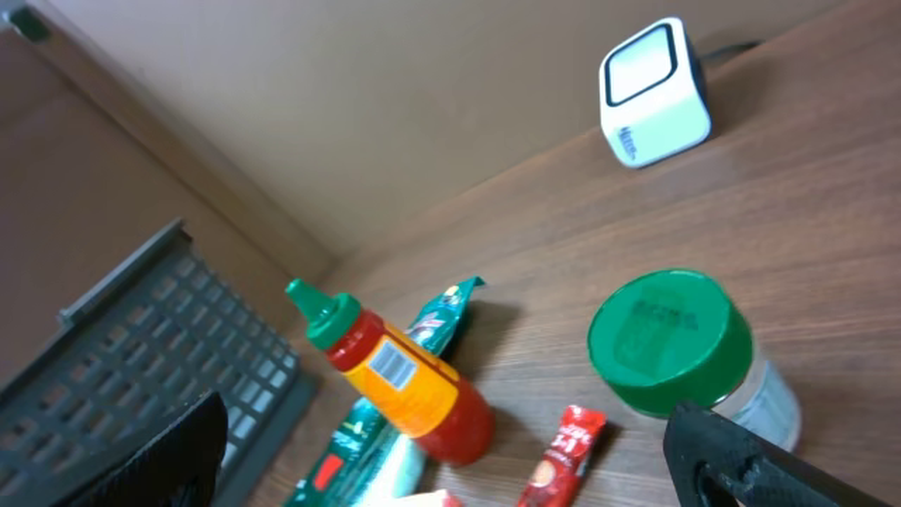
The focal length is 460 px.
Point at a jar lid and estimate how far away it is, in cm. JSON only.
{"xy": [670, 347], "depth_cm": 18.8}
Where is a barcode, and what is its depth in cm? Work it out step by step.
Pixel: (392, 365)
Edge pixels: (377, 352), (409, 378)
Size in pixels = sqrt((409 - 377)**2 + (378 - 352)**2) = 41 px
Physical size ~ 2.8 cm
Distance from the camera = focal length * physical size / size in pixels = 460 * 2.8 / 41 = 31.4 cm
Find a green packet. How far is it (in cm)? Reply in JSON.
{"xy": [335, 483], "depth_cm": 36.9}
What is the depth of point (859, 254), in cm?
25.3
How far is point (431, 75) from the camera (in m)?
0.68
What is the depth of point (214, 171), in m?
1.04
